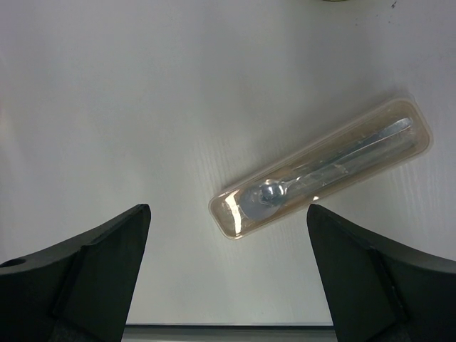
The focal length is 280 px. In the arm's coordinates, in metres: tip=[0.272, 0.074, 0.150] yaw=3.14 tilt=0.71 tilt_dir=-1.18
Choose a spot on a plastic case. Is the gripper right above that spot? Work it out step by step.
Plastic case: pixel (392, 135)
Spot straight below the gripper: (270, 166)
Offset right in the image ≈ 0.100 m
Offset up in the image ≈ 0.033 m
Image right, in the arm's axes = (cos(yaw), sin(yaw)) = (cos(3.14), sin(3.14)) = (-1.000, 0.002)
Image up, in the arm's axes = (-sin(yaw), cos(yaw)) = (-0.002, -1.000)
Move = offset right · image right + offset up · image up = 0.100 · (-1.000, 0.002) + 0.033 · (-0.002, -1.000) = (-0.100, -0.033) m
Target = tip + move = (0.272, 0.074) + (-0.100, -0.033) = (0.172, 0.041) m
Distance to move = √((-0.100)² + (-0.033)²) = 0.105 m
Lined up (within 0.02 m)? 0.105 ≥ 0.02, so no
